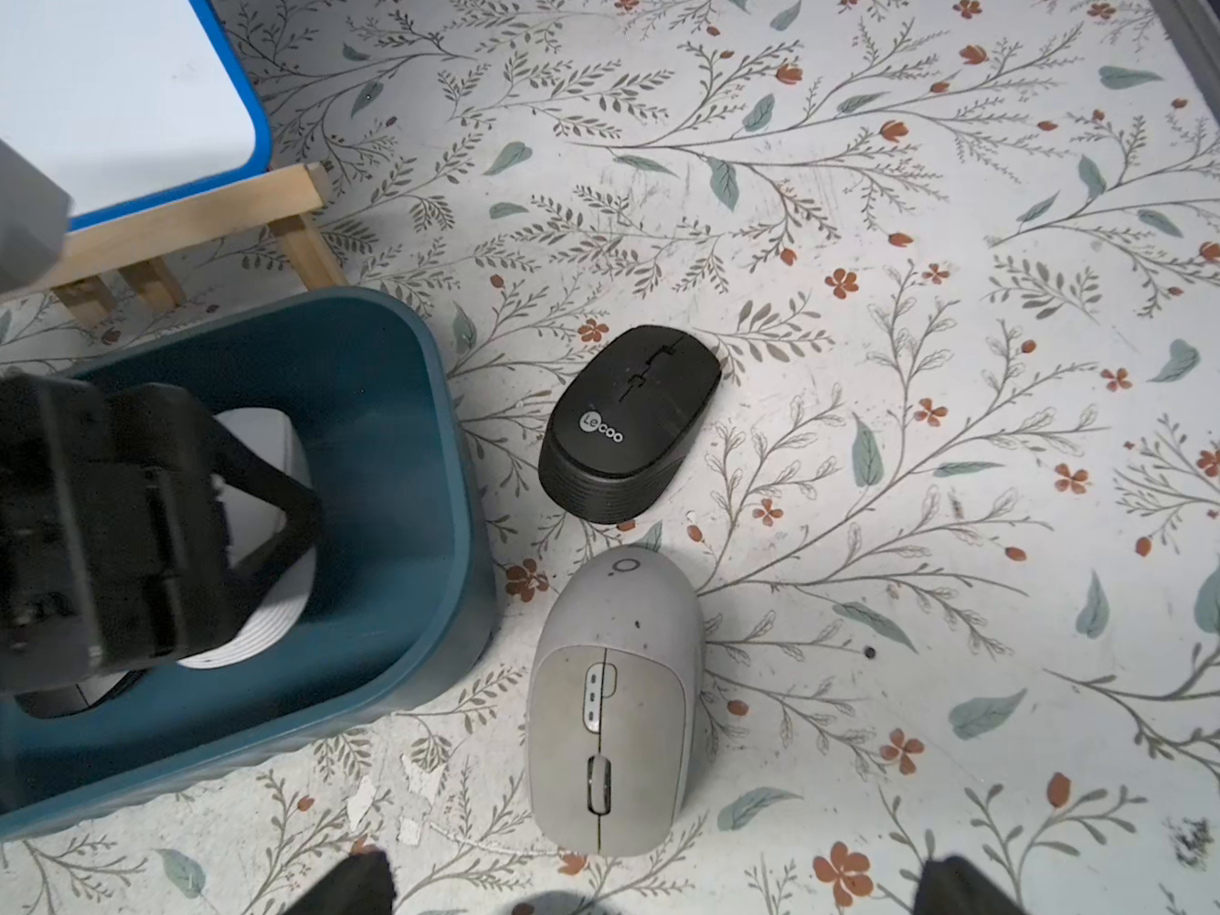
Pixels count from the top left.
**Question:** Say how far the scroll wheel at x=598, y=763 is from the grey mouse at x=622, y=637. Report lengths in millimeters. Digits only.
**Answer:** 41

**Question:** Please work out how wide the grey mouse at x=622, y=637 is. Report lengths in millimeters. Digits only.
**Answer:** 59

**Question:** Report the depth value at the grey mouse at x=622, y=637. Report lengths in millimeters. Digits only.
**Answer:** 217

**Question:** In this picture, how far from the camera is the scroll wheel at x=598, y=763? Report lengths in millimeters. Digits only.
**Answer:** 210

